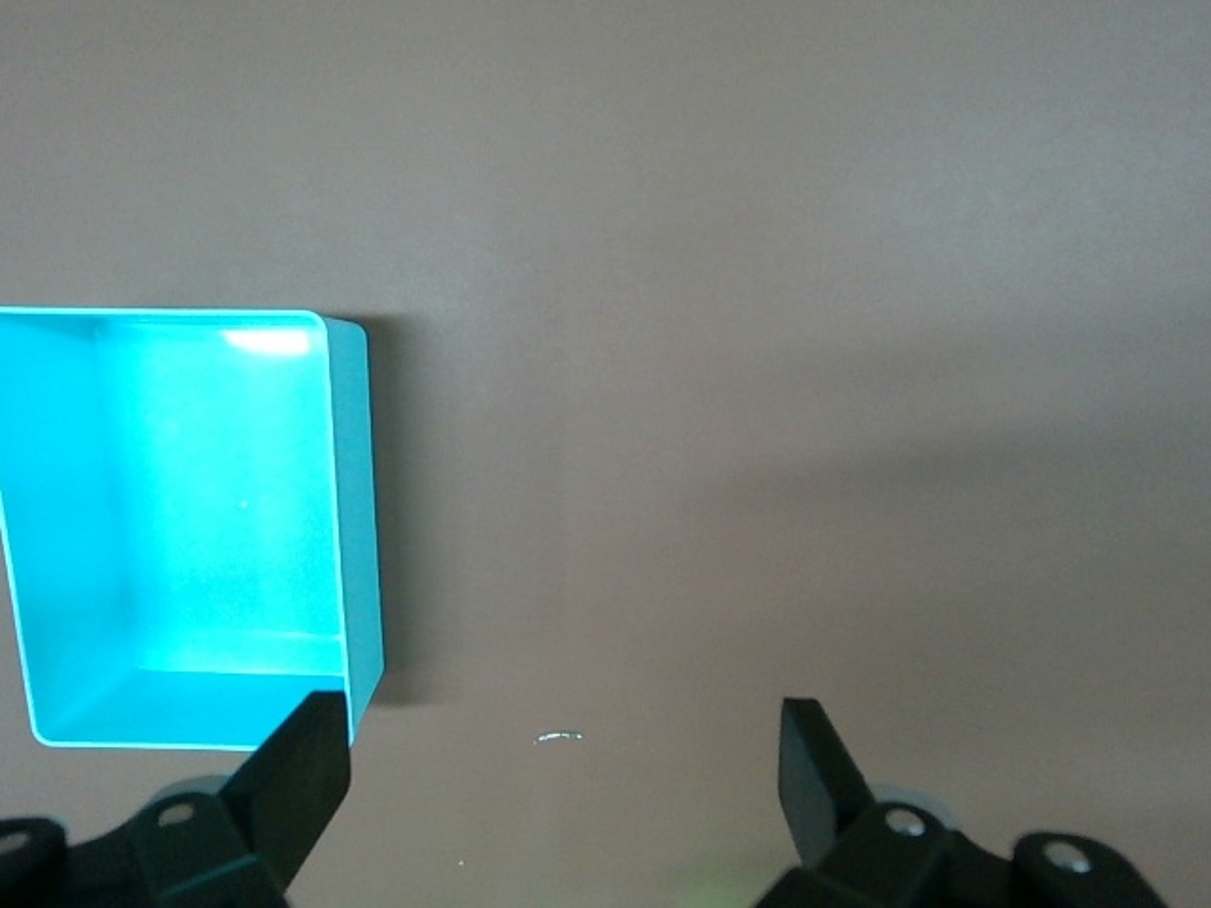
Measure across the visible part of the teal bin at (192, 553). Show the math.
True size ≈ 33.4 cm
Edges: (192, 311), (192, 748)
Size in pixels = 748 - 311 = 437 px
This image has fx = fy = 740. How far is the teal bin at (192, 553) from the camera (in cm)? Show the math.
Depth = focal length × true size / size in pixels = 740 × 33.4 / 437 = 56.6 cm
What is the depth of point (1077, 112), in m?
0.530
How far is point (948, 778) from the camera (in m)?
0.643
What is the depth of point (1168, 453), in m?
0.579
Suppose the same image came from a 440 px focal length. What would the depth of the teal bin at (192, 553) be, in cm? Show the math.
Depth = focal length × true size / size in pixels = 440 × 33.4 / 437 = 33.6 cm
